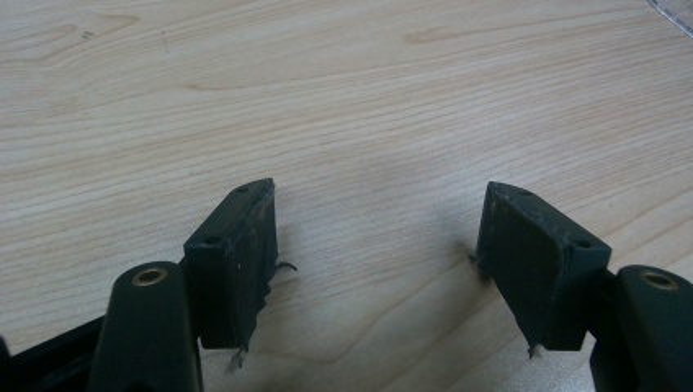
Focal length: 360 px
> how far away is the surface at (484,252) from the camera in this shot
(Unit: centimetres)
9.8 cm
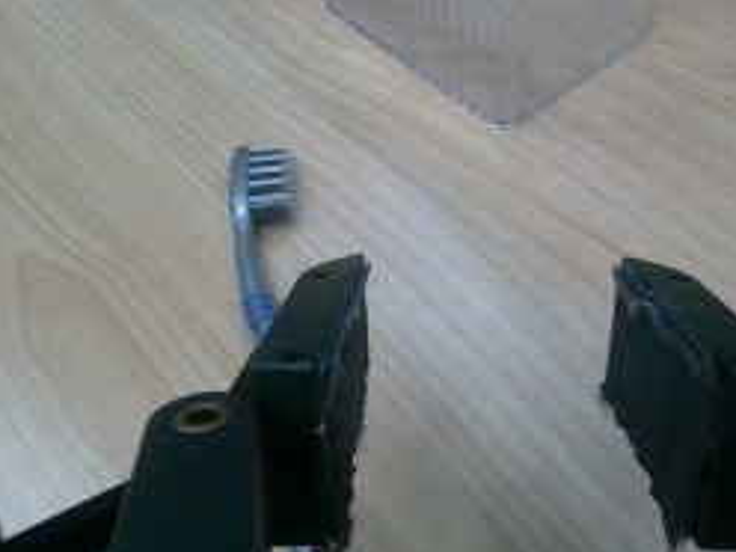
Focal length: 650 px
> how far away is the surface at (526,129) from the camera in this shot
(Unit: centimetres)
21.0 cm
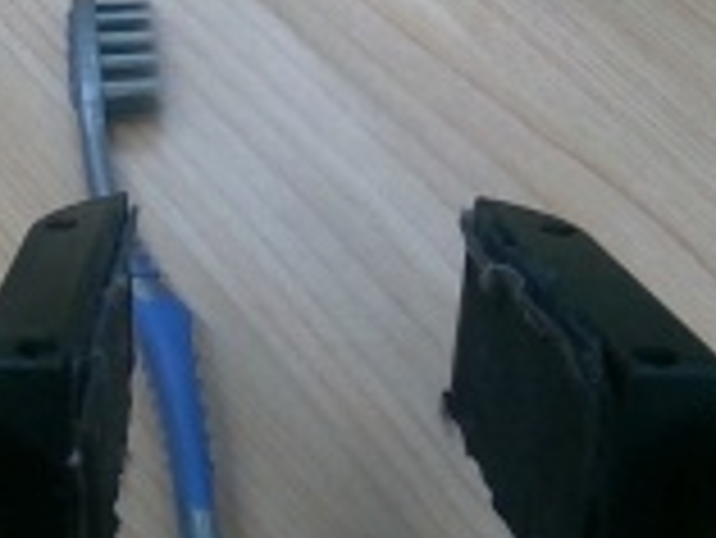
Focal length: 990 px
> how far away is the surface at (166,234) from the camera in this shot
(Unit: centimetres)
18.6 cm
